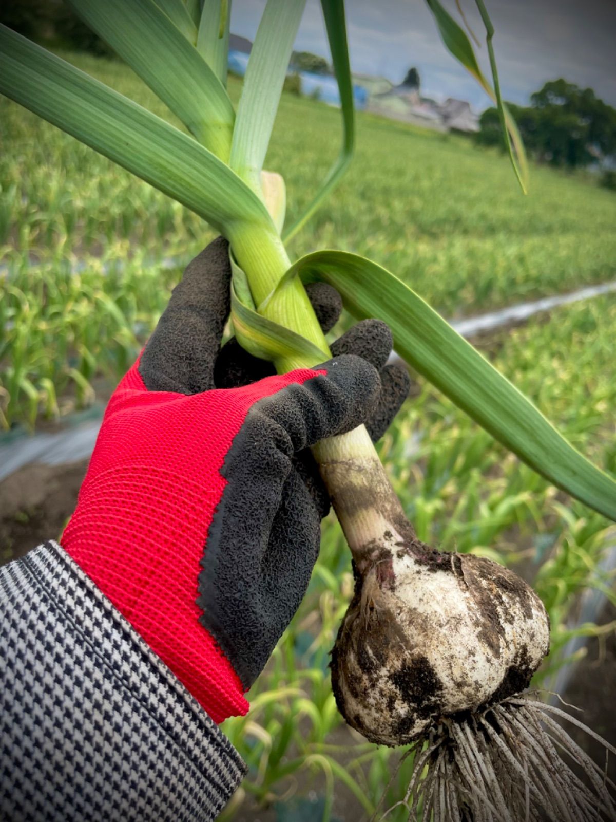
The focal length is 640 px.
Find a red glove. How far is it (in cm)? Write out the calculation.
Location: (213, 493)
Edge pixels: (187, 687), (226, 246)
Apparent size = √((226 − 187)² + (687 − 246)²) = 443 px
Physical size ≈ 14.3 cm
Distance = focal length × physical size ÷ apparent size = 640 × 14.3 ÷ 443 = 20.7 cm
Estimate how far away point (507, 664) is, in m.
0.218
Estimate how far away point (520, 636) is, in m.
0.221
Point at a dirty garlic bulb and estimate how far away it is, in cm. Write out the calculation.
Location: (433, 640)
Edge pixels: (334, 688), (533, 591)
Apparent size = √((533 − 334)² + (688 − 591)²) = 221 px
Physical size ≈ 7.6 cm
Distance = focal length × physical size ÷ apparent size = 640 × 7.6 ÷ 221 = 22.0 cm
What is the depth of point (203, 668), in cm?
18.8
